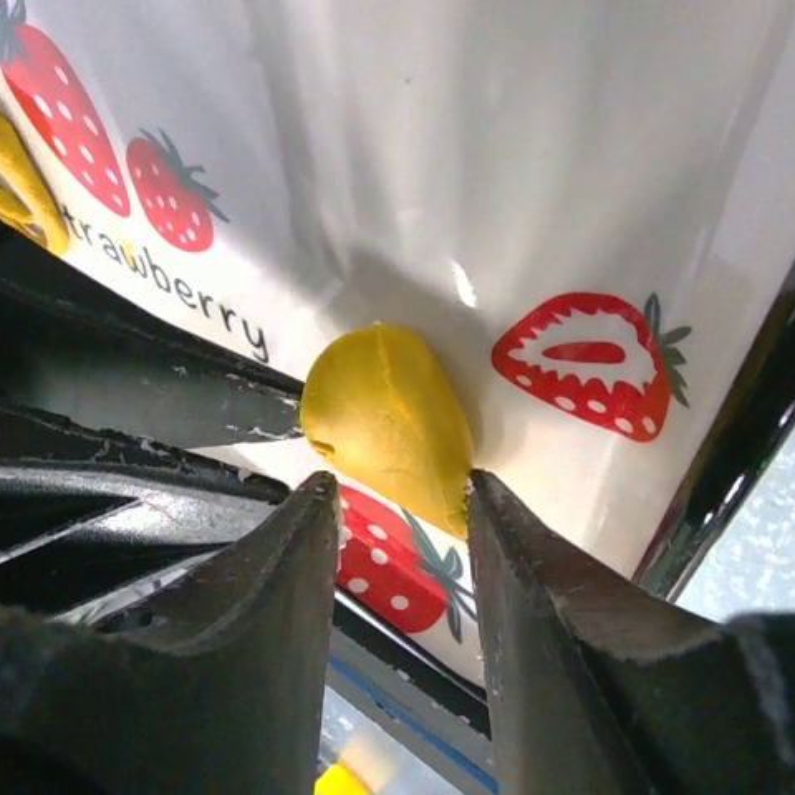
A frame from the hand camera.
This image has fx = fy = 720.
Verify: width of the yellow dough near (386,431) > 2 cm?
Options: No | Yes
Yes
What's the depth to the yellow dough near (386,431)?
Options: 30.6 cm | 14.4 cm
14.4 cm
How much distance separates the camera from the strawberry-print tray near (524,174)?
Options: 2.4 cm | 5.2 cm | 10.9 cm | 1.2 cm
10.9 cm
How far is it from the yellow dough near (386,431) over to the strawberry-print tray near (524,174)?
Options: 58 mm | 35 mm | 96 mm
58 mm
